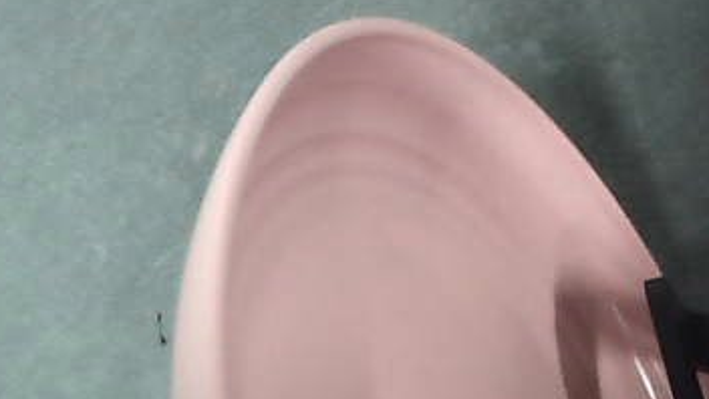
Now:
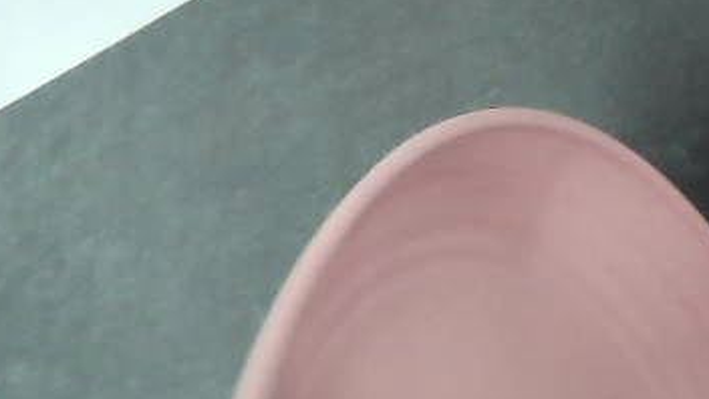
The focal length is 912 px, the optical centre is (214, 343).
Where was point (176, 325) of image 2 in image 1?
[16, 272]
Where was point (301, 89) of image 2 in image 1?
[145, 7]
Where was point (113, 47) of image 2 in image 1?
out of view
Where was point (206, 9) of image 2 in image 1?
out of view
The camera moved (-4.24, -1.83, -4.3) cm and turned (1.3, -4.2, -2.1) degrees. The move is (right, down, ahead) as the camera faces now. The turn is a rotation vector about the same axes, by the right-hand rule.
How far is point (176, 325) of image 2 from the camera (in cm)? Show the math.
Same point in image 1: (16, 272)
Lens distortion: small
With the camera's turn undone = (16, 272) rotated by (-1.3, 4.2, 2.1) degrees = (88, 288)
Shift in x = 88 - 176 = -88 px
Pixels from centre = 88 - 214 = -126 px
Depth = (focal length · move right - pixels from centre · move ahead) / shift = (912 · (-4.24) - (-126) · (-4.3)) / (-88) = (-3866.88 - 541.8) / (-88) = -4408.68 / (-88) = 50.1 cm
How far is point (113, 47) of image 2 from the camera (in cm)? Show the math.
Same point in image 1: out of view, so can't triangulate
Estimated depth ≈ 63.4 cm
